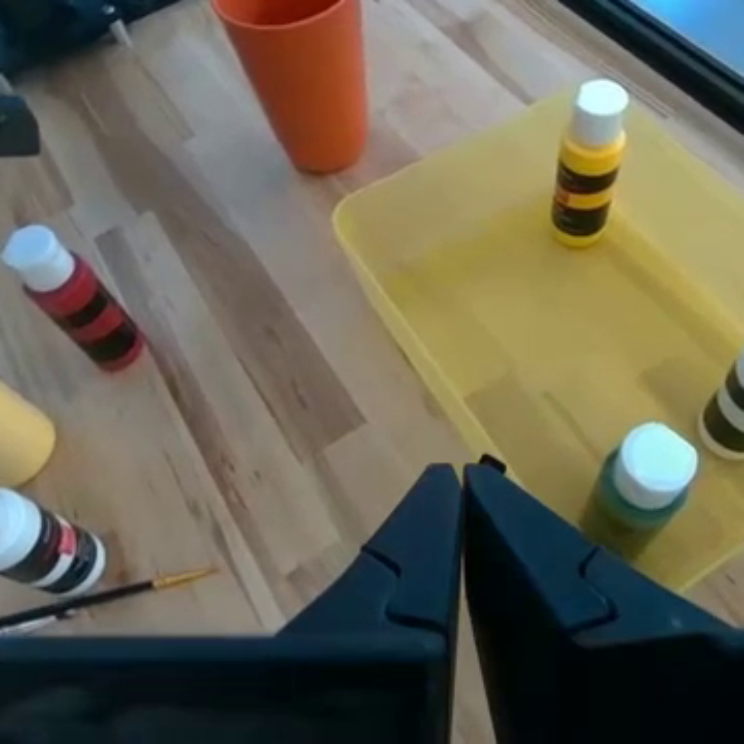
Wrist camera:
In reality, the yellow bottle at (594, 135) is 3.2 cm wide.
